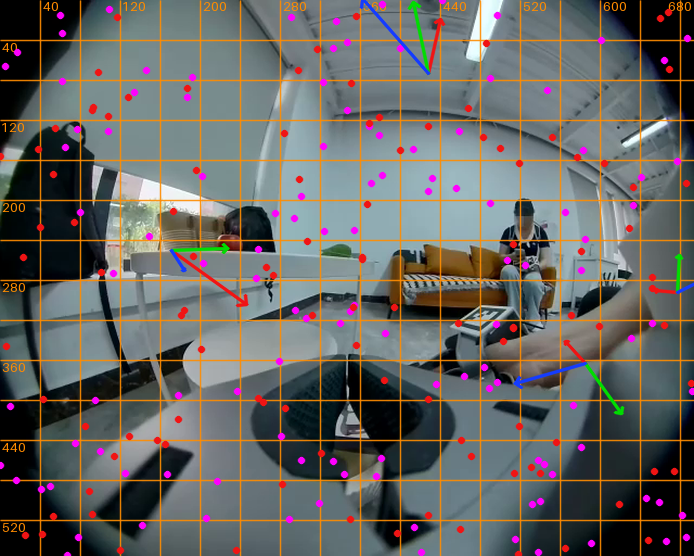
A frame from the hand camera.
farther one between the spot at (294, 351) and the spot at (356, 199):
the spot at (356, 199)
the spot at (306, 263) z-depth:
18.9 cm
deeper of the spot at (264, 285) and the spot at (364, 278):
the spot at (364, 278)
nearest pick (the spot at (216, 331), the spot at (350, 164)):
the spot at (216, 331)
